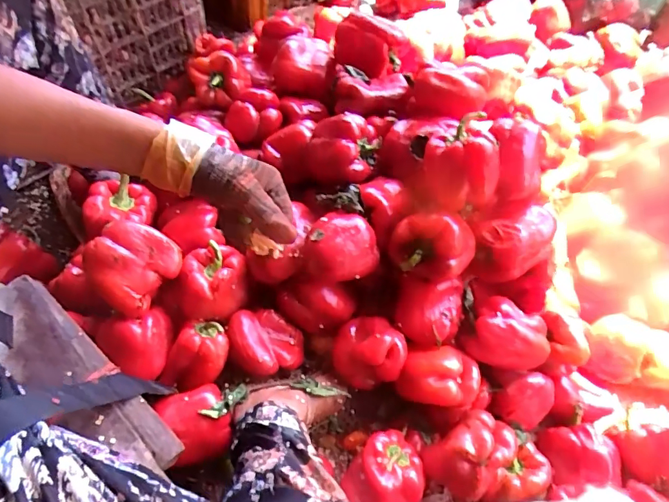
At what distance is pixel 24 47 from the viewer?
0.460m

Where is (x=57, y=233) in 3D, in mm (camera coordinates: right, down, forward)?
(-471, -29, 756)

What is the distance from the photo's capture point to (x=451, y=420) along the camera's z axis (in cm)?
59.7

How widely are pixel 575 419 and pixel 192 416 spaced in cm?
49.9

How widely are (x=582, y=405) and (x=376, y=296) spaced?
0.307 metres

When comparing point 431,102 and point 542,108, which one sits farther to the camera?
point 542,108

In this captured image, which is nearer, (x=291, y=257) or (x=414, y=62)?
(x=291, y=257)

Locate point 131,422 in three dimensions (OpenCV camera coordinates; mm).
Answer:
(-197, 166, 436)

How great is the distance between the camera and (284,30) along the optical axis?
2.539ft

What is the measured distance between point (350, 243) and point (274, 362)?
187mm

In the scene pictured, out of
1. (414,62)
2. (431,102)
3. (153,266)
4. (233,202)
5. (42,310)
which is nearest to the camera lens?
(233,202)

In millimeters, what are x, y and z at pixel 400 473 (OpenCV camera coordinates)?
(73, 251, 525)

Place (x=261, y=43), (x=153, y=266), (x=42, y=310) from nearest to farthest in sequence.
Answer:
(x=42, y=310), (x=153, y=266), (x=261, y=43)

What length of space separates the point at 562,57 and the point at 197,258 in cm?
76.5

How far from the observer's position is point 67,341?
0.459 m

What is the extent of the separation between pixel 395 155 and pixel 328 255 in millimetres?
165

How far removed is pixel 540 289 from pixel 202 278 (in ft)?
1.567

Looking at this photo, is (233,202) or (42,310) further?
(42,310)

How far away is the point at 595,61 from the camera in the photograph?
2.923 ft

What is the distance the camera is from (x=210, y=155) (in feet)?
1.267

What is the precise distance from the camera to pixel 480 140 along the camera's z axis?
519 millimetres

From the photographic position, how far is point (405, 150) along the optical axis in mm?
601

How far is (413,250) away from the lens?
572 millimetres
